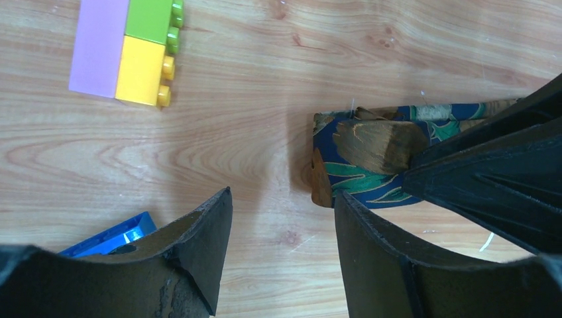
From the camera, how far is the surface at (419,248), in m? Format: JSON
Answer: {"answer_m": 0.08}
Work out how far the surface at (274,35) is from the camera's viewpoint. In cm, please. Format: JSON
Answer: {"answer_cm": 19}
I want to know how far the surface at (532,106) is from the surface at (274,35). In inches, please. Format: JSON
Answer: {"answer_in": 6}
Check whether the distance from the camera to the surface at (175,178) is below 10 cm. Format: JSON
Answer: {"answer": false}
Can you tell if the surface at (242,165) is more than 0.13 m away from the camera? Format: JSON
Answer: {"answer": true}
